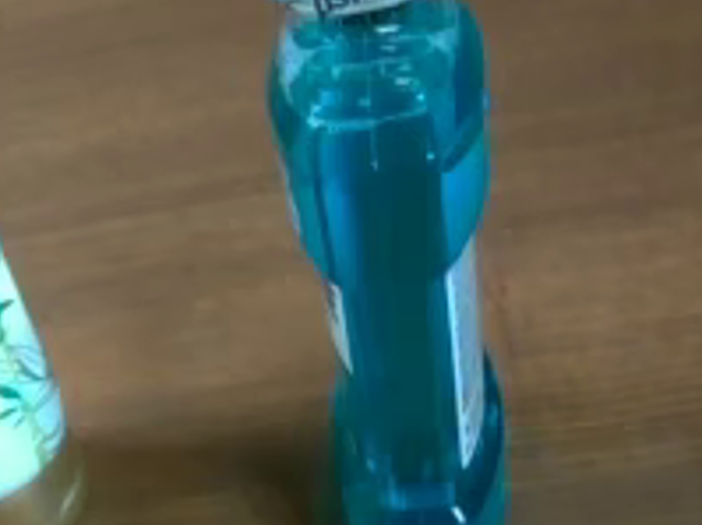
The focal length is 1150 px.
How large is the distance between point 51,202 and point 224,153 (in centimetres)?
6.8

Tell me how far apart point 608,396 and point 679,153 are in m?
0.114

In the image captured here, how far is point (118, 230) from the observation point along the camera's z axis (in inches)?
16.07

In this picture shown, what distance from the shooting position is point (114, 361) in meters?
0.353

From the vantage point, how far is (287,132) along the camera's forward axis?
0.688ft

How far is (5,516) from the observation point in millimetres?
284

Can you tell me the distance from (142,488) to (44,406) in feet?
0.139

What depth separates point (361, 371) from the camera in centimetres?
23.8

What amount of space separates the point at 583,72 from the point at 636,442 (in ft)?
0.600

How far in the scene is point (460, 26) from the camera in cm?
20.9

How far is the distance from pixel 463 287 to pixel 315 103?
0.049m

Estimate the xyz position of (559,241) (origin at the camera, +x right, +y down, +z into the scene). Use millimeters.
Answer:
(63, -6, 373)

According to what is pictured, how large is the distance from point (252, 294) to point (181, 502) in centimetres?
8.7

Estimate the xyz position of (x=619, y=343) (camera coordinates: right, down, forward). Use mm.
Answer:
(73, 24, 335)

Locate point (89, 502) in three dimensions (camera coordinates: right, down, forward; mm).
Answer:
(-73, 67, 309)

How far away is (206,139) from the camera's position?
447 millimetres

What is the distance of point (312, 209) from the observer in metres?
0.215

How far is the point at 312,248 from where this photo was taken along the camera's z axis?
223mm
